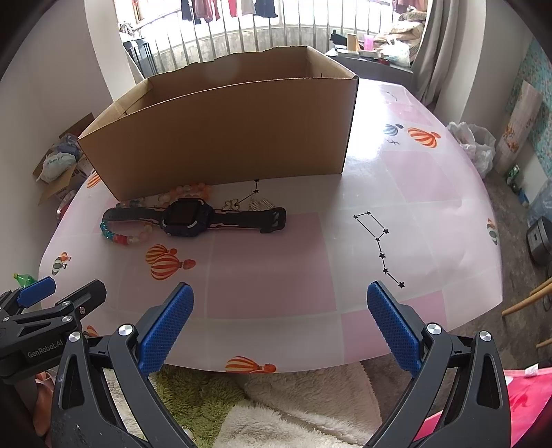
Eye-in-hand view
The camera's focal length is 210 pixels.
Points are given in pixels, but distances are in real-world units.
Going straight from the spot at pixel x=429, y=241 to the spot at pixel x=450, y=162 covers 185 millimetres.
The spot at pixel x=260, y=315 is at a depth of 149 millimetres.
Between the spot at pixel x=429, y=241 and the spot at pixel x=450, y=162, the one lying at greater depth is the spot at pixel x=450, y=162.
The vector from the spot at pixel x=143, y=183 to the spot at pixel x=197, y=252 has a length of 121 millimetres.
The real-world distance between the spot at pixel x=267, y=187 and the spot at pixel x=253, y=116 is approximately 80 millimetres.
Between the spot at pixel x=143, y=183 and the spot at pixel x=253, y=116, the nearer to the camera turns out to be the spot at pixel x=253, y=116.
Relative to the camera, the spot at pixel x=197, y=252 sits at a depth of 183 millimetres.
